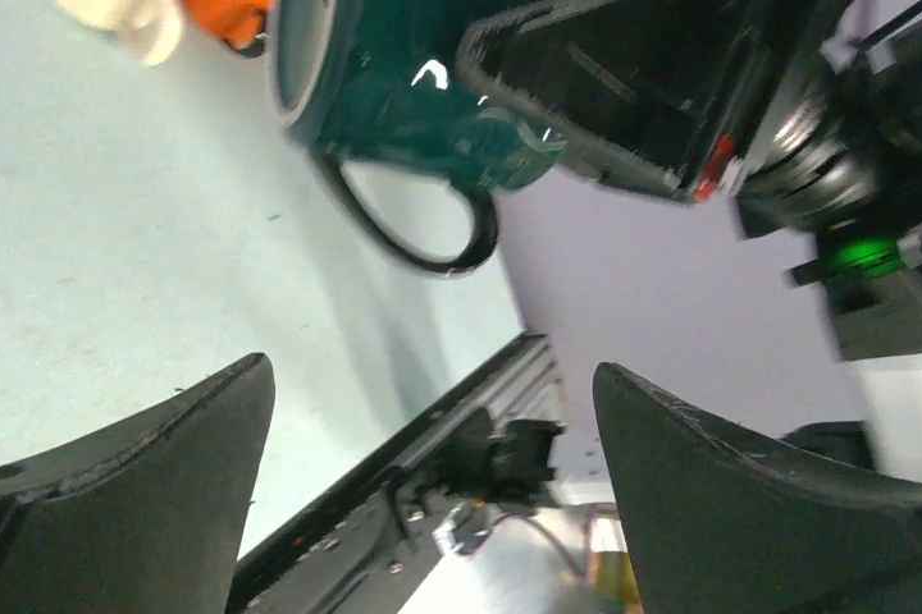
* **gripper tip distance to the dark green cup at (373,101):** 7.7cm
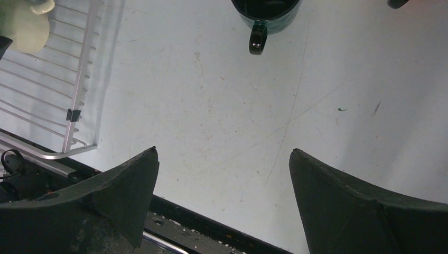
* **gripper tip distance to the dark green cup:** 19.4cm
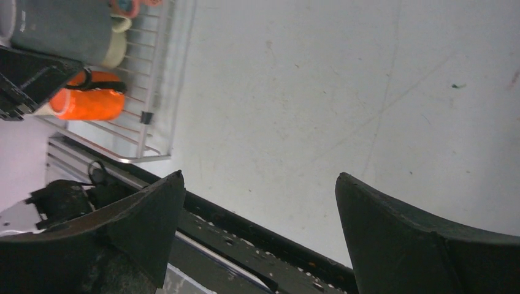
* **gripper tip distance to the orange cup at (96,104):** 40.0cm
